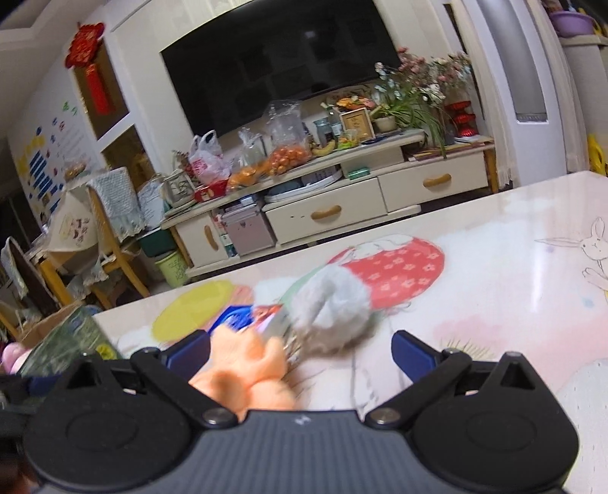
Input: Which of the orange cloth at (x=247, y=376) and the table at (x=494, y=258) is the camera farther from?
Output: The table
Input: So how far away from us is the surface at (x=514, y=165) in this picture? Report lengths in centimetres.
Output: 88.6 cm
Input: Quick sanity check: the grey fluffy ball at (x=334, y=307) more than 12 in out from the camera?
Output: No
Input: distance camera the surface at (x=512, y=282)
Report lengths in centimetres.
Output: 18.1 cm
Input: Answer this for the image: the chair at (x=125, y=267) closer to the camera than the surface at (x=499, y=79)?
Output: No
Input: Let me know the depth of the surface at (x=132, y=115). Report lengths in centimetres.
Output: 124.0 cm
